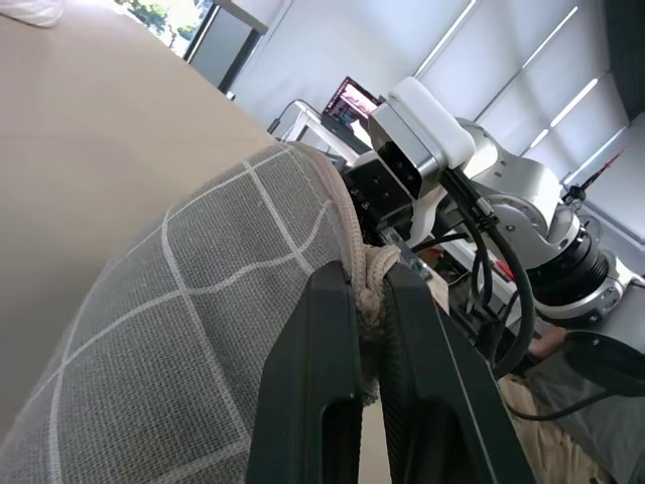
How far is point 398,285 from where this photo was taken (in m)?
0.08

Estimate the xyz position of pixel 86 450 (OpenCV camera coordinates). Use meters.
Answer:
(-0.050, 0.044, 0.085)

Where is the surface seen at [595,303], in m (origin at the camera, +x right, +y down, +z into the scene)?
(0.192, 0.039, 0.274)

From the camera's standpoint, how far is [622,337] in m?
0.27

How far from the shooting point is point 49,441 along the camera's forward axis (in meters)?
0.09

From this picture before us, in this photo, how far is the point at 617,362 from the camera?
0.907ft

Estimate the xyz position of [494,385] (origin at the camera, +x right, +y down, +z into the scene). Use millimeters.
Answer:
(27, 22, 63)

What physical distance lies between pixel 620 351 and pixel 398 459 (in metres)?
0.28

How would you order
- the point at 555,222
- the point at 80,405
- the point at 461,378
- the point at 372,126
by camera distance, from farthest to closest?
the point at 555,222 → the point at 372,126 → the point at 80,405 → the point at 461,378

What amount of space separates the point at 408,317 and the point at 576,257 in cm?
24.8

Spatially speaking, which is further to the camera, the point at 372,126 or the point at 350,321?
the point at 372,126

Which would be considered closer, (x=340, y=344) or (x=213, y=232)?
(x=340, y=344)

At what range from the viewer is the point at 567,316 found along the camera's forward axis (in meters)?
0.29

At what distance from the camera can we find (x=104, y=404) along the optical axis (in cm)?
9.1

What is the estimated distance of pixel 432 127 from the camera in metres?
0.17

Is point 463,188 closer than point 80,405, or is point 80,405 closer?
point 80,405

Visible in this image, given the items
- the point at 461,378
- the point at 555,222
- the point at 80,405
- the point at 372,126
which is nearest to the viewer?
the point at 461,378

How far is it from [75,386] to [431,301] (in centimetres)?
8.9

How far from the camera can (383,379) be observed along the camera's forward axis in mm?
76

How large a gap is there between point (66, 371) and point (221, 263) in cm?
4.9

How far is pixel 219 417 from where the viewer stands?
8.8cm

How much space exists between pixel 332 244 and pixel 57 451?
0.261 feet

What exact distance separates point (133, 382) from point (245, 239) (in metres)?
0.05
